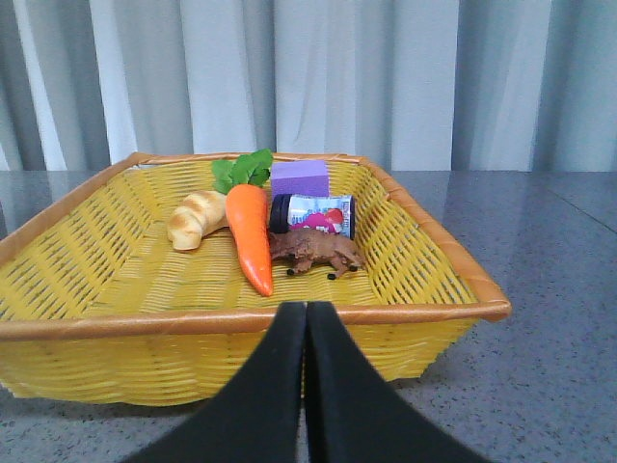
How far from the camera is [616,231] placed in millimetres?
528

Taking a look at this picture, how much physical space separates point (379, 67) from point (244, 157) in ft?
1.038

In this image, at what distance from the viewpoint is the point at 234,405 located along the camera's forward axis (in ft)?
0.227

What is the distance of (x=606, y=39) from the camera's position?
0.666 metres

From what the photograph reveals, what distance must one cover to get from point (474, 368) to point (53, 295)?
0.275 m

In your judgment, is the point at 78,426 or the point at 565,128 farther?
the point at 565,128

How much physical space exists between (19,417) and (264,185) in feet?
0.997

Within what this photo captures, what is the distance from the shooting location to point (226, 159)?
0.567m

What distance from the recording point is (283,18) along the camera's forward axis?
0.667m

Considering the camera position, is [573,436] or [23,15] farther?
[23,15]

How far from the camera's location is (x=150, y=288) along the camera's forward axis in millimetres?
370

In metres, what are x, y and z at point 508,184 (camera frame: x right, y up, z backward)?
(0.290, 0.051, -0.682)

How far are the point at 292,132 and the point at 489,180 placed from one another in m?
0.301

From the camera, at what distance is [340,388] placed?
7.6 cm

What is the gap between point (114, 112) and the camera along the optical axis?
74.0cm

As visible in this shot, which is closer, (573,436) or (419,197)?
(573,436)

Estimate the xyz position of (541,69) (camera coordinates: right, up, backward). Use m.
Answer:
(0.337, 0.215, -0.684)

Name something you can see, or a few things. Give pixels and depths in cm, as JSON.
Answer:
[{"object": "yellow woven tray", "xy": [86, 241], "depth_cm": 37.1}]
